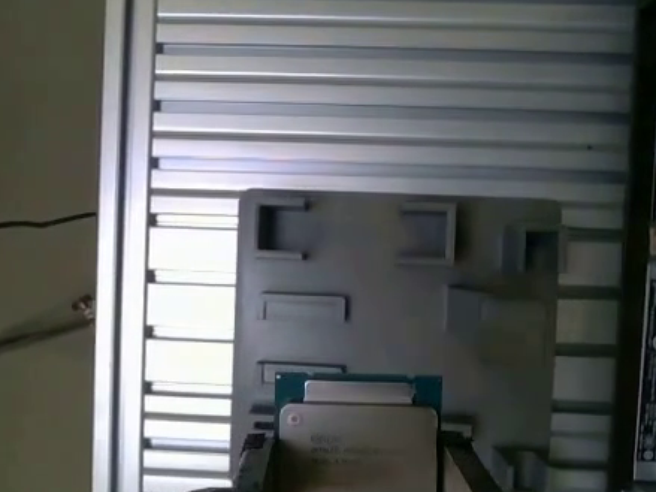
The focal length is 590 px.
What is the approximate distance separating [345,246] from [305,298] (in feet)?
0.149

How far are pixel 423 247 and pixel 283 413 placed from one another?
0.260 m

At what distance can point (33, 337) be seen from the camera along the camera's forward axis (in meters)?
1.235

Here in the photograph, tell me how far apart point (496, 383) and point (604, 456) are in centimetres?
9.2

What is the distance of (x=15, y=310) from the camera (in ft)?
4.138

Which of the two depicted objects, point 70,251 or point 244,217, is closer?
point 244,217

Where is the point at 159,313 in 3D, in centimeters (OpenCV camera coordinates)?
(-11.9, 4.8, 41.2)

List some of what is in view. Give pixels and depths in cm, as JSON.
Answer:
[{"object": "silvery cpu", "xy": [356, 459], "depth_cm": 15.4}, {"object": "grey fixture plate", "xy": [401, 325], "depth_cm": 40.0}]

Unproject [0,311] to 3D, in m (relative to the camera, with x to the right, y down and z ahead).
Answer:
(-0.718, 0.144, 1.262)

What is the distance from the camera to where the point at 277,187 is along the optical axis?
0.412 metres

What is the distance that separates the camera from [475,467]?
0.453 ft

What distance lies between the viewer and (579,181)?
1.334 feet

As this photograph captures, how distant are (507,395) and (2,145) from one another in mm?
1241

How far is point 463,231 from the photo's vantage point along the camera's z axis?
402 mm

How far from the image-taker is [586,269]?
405 mm

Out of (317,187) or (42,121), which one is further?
(42,121)

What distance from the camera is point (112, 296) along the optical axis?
41.1 cm

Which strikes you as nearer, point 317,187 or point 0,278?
point 317,187
